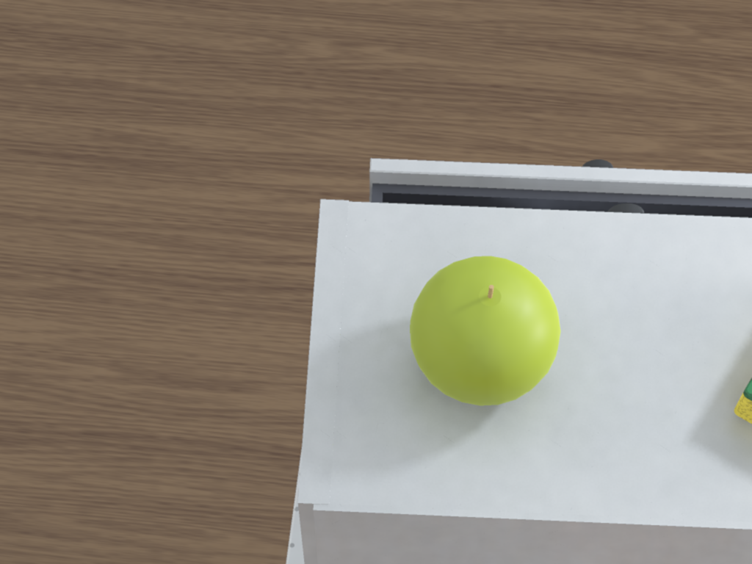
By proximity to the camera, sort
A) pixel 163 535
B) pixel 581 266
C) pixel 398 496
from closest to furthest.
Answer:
pixel 398 496 < pixel 581 266 < pixel 163 535

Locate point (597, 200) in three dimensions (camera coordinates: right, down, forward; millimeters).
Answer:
(163, -60, 1048)

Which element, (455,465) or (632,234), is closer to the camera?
(455,465)

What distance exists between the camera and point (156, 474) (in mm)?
2163

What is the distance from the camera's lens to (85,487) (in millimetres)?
2152

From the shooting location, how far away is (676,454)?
79.5 cm

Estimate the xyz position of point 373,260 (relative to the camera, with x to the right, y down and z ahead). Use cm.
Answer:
(-0.2, -1.3, 85.7)

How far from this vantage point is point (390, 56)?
2.57 m

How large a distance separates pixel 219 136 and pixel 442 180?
4.854 ft

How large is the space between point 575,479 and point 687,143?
5.850ft

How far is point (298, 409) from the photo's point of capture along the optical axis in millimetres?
2220

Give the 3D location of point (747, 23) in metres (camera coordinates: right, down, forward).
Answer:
(0.685, -0.475, 2.618)

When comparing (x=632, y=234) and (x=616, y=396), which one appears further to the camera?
(x=632, y=234)

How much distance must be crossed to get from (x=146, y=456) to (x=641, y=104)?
106.5cm

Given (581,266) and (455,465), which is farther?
(581,266)

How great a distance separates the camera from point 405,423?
2.636ft

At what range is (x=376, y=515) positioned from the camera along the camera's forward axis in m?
0.78

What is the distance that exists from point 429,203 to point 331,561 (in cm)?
31.5

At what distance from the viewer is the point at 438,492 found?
0.78m

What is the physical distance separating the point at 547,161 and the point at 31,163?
889mm

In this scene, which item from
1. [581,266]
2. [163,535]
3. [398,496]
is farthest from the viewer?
[163,535]

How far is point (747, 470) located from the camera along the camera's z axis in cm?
79.1

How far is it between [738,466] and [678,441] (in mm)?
35
